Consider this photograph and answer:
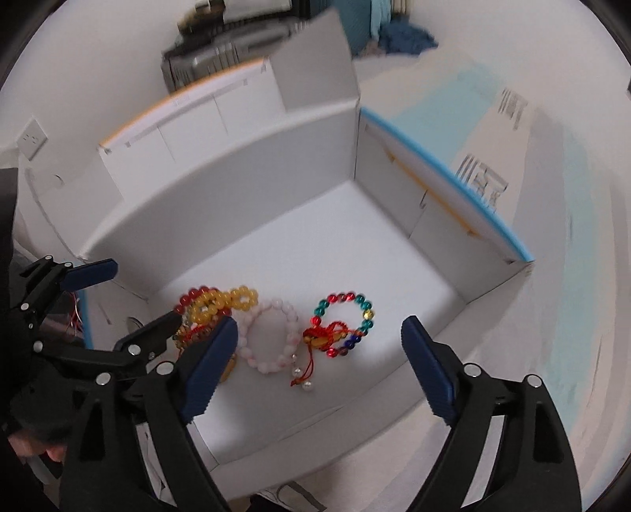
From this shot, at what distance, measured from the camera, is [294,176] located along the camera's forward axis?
0.262 metres

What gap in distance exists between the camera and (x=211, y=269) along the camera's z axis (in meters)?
0.272

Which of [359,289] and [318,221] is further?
[318,221]

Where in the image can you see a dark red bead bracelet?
(193, 297)

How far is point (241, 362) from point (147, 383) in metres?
0.180

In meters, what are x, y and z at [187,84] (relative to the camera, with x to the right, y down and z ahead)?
(-0.317, -0.407, 0.402)

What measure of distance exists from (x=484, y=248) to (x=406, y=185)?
0.337 feet

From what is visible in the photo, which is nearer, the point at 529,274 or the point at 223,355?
the point at 223,355

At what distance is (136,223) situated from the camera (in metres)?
0.178

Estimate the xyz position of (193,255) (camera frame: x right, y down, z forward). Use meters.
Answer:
(-0.151, -0.002, 0.259)

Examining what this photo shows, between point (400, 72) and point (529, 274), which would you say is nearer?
point (529, 274)

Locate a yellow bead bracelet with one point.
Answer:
(224,301)

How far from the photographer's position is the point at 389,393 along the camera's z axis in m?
0.157

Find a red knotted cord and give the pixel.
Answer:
[318,333]

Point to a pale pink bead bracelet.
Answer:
[268,335]

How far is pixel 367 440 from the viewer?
0.097 meters

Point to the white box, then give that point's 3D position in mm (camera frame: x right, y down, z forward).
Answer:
[245,166], at (-74, -87, 214)

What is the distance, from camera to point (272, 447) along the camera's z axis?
0.579ft

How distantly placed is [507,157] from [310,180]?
1.551ft

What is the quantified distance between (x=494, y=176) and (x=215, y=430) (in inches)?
23.09

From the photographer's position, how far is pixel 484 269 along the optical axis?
0.192 metres

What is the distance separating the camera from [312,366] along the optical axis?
22.1 centimetres
